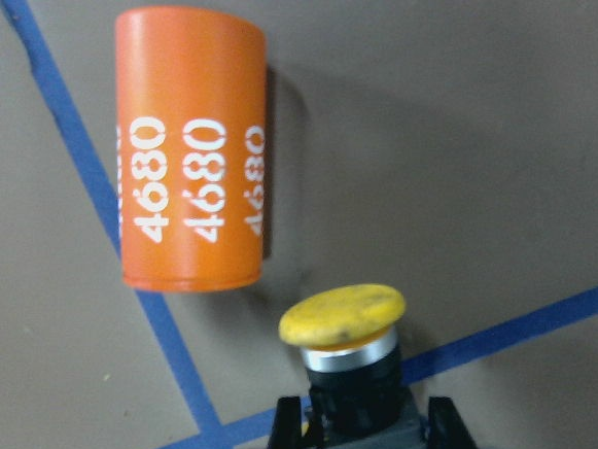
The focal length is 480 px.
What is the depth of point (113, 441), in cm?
21.0
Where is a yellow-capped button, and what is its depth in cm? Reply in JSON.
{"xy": [346, 316], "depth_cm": 14.6}
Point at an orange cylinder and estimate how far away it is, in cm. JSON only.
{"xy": [190, 64], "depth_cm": 15.0}
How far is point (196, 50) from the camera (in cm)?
15.0
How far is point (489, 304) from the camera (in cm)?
19.0
